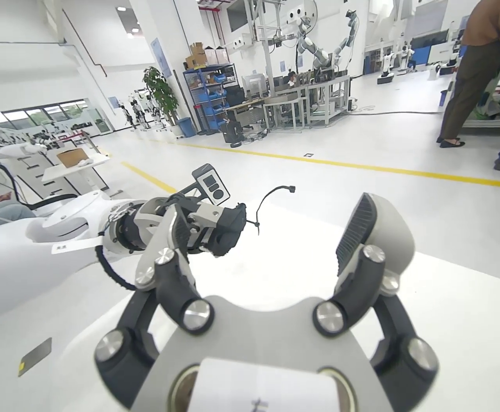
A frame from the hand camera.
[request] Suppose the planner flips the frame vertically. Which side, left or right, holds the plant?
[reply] left
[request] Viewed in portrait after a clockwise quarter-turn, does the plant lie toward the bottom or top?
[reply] top
